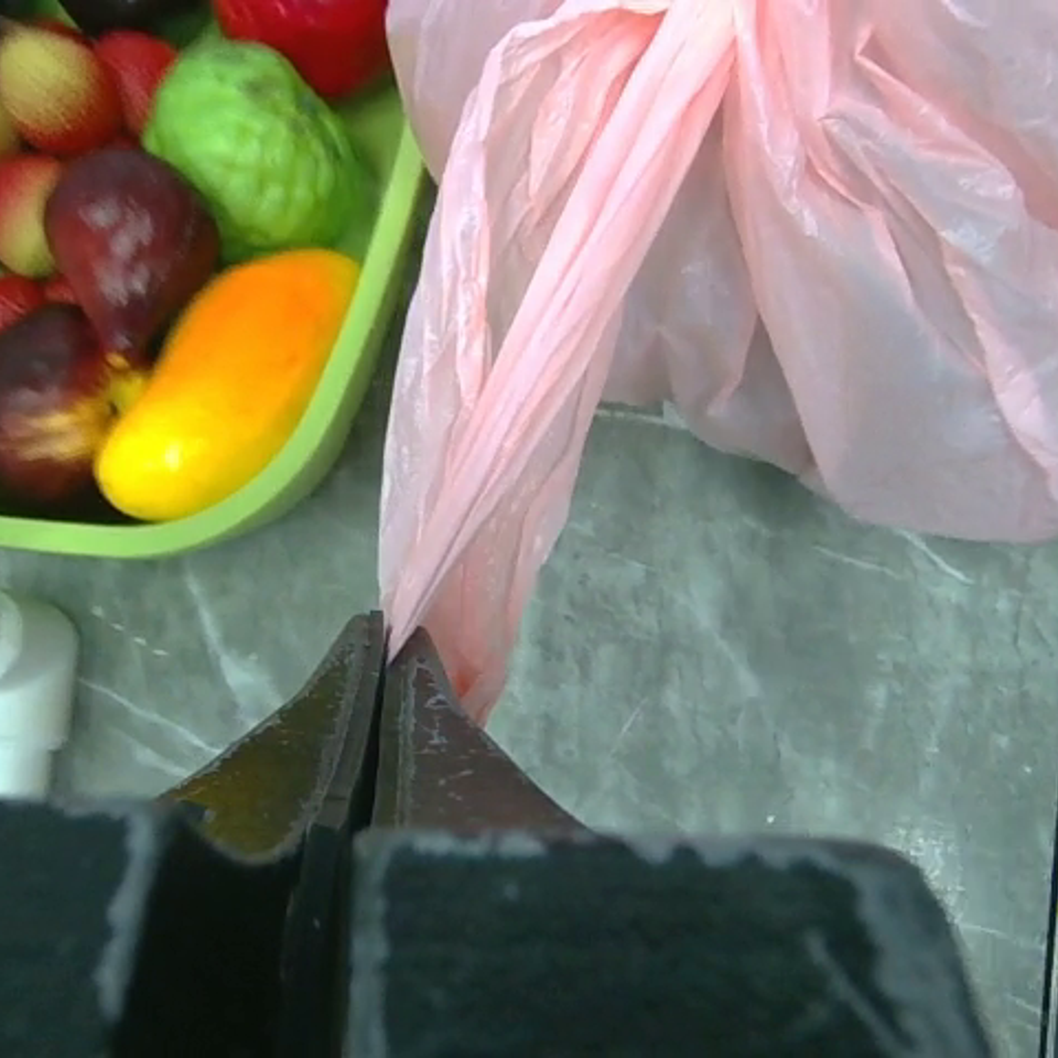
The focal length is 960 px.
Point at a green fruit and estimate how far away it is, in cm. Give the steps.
Position in the image: (243, 131)
Opposite edges: (186, 54), (324, 246)
Apparent size = √((324 − 186)² + (246 − 54)²) = 236 px
Real size ≈ 7.4 cm
Depth = focal length × real size ÷ apparent size = 960 × 7.4 ÷ 236 = 30.1 cm
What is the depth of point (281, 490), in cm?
26.1
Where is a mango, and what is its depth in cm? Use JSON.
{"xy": [210, 419], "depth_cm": 27.4}
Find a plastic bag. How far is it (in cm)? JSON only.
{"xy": [904, 230], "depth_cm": 16.3}
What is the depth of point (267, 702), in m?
0.33
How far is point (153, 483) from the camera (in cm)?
27.3
